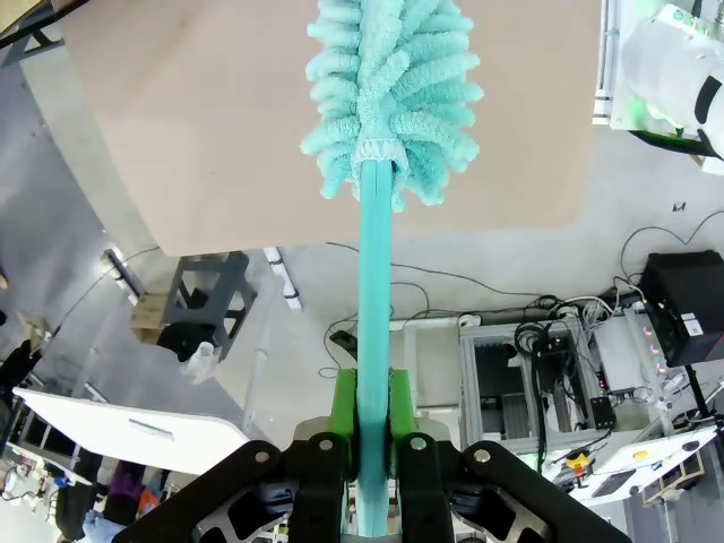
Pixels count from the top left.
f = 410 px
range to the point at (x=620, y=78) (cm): 46
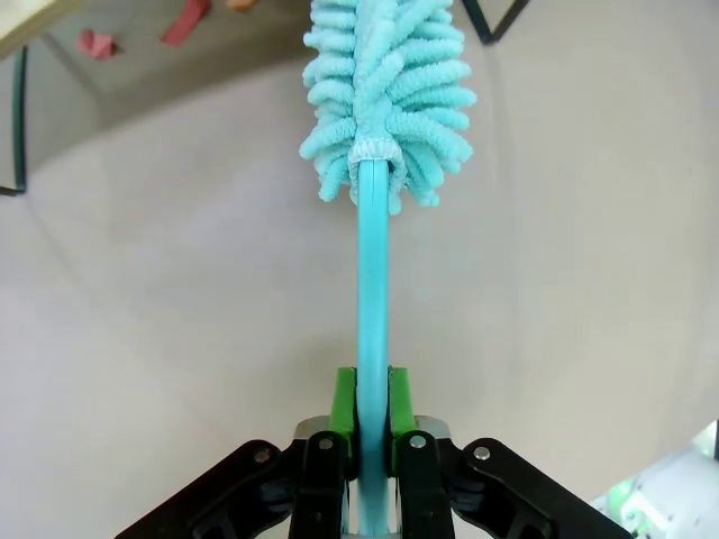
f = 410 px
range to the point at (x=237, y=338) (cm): 27
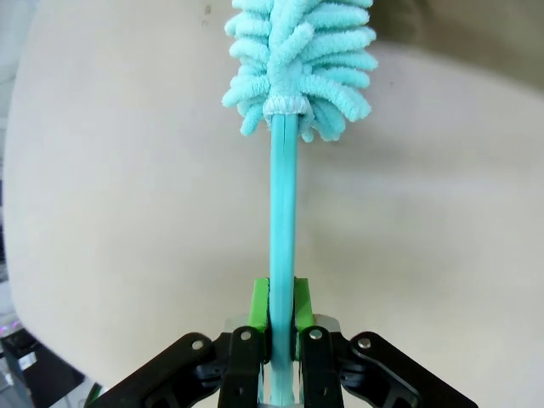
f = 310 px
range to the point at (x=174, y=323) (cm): 26
